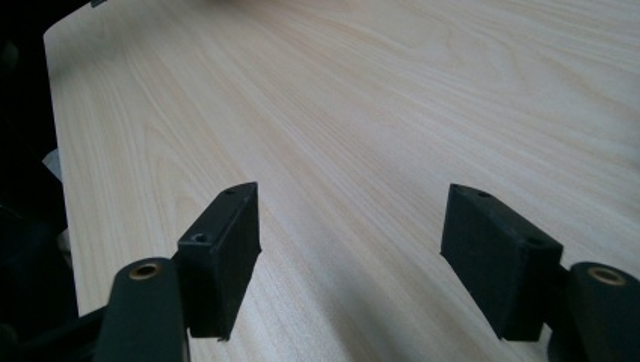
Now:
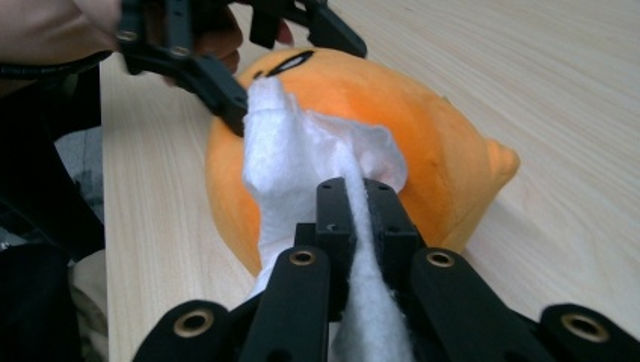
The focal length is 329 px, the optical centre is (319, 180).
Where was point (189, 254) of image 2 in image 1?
[138, 167]
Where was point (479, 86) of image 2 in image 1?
out of view
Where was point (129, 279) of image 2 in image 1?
[86, 201]
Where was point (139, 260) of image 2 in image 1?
[94, 184]
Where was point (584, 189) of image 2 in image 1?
[505, 16]
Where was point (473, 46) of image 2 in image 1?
out of view
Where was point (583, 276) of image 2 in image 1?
[503, 85]
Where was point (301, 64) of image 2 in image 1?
moved
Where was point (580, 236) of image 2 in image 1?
[501, 54]
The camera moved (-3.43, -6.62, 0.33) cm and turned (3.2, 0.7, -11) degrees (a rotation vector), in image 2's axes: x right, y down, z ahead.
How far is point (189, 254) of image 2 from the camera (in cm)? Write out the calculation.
Match in image 1: (138, 167)
Lens distortion: small
Without the rotation = (138, 167) rotated by (-3.2, -0.7, 11) degrees = (137, 150)
Shift in y = 150 - 254 = -104 px
Pixels from centre = 150 - 180 = -30 px
Depth = (focal length * move down - pixels from centre * move ahead) / shift = (329 * (-6.62) - (-30) * 0.33) / (-104) = (-2177.98 - (-9.9)) / (-104) = -2168.08 / (-104) = 20.8 cm
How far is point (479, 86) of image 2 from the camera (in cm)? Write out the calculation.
Match in image 1: out of view, so can't triangulate
Estimated depth ~ 26.0 cm
